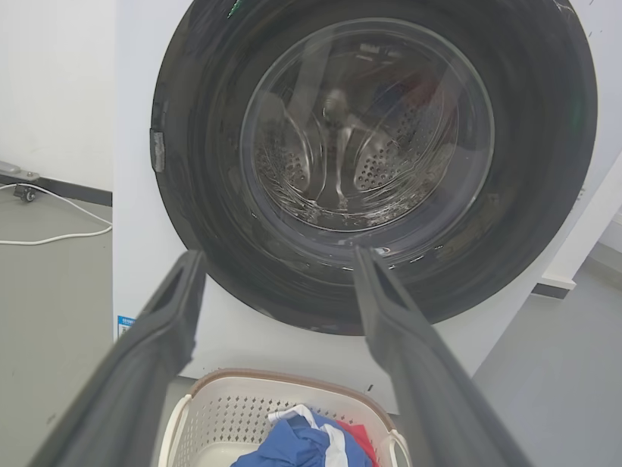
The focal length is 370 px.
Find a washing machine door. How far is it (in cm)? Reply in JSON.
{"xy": [542, 161], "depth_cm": 41.3}
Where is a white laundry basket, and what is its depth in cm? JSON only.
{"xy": [223, 427], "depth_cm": 57.6}
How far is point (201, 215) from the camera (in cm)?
46.1
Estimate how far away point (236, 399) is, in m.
0.56
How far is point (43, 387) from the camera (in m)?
0.61
